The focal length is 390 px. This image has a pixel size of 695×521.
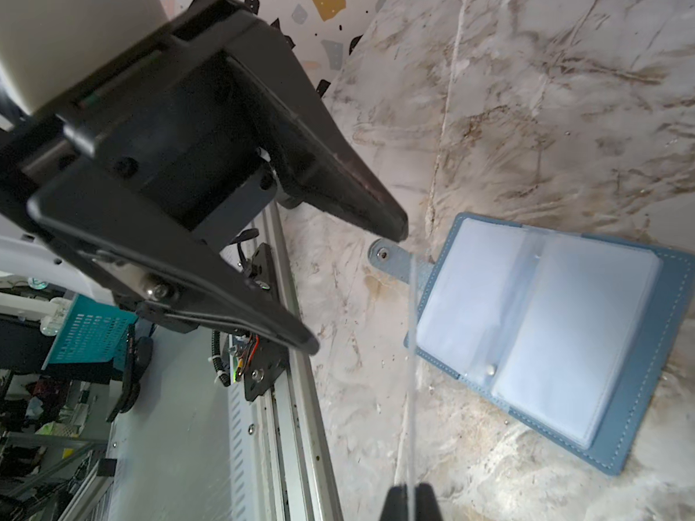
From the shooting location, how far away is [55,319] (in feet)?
3.993

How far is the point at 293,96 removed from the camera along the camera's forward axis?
0.136 meters

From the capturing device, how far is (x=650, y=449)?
0.147 metres

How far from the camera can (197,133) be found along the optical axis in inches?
5.82

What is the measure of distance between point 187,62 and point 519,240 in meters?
0.185

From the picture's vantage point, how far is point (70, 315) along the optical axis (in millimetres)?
817

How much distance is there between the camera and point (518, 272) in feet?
0.718

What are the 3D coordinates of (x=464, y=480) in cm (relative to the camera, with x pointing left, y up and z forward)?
(-6.8, -11.9, 21.2)

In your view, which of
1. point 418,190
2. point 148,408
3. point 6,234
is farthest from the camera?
point 148,408

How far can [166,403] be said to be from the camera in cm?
63.7

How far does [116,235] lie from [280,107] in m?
0.060

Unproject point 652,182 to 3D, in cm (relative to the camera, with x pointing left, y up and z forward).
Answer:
(-16.3, 3.9, 18.7)

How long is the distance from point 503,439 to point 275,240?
15.73 inches

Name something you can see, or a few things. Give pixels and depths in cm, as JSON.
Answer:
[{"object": "slate-blue card holder", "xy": [556, 331], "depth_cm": 19.1}]

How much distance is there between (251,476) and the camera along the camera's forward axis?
382mm

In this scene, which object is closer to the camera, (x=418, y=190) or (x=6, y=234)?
(x=418, y=190)

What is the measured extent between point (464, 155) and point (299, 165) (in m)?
0.193

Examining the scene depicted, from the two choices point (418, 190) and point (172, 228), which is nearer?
point (172, 228)
